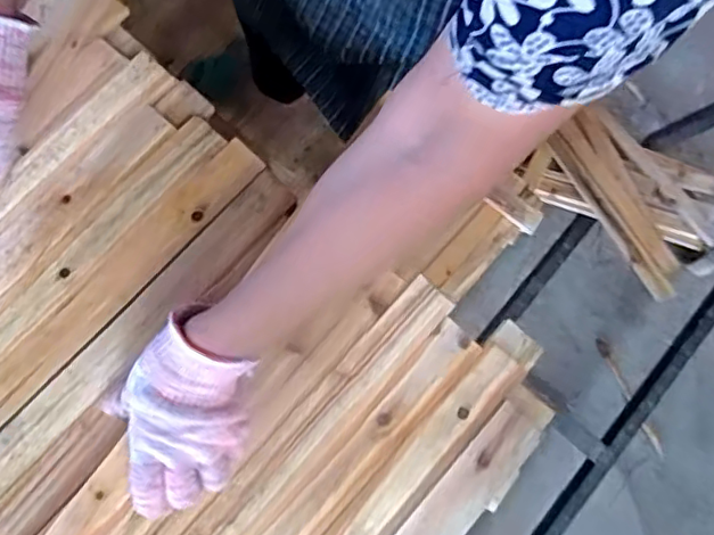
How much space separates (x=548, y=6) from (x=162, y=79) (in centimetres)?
43.8

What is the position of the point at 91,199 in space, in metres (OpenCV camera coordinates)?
(-0.240, -0.061, 0.571)

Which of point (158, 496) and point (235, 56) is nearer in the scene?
point (158, 496)

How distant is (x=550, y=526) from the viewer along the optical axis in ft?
5.578

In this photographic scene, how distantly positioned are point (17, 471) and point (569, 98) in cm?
49.8

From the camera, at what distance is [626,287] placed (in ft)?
6.701

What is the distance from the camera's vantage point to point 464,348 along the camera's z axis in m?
0.597

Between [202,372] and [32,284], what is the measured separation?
20.3 cm

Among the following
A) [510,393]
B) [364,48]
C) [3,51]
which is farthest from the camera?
[364,48]

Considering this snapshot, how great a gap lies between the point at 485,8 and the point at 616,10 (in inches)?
2.11

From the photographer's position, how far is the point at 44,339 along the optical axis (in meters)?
0.548

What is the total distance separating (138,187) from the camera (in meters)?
0.579

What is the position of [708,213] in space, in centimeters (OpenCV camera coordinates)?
(86.9, -14.0, 174.7)

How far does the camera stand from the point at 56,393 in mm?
543

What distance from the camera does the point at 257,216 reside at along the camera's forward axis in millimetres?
591

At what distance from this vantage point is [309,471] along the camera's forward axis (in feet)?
1.843

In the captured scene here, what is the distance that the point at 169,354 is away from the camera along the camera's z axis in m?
0.457

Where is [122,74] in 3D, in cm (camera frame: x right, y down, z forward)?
(-22.3, -18.3, 59.8)

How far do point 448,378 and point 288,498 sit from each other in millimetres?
169

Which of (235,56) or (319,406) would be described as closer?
(319,406)

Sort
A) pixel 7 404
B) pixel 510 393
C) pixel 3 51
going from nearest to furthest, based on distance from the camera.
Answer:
pixel 3 51
pixel 7 404
pixel 510 393

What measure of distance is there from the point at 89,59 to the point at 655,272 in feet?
4.707

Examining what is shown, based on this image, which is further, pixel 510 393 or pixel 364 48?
pixel 364 48
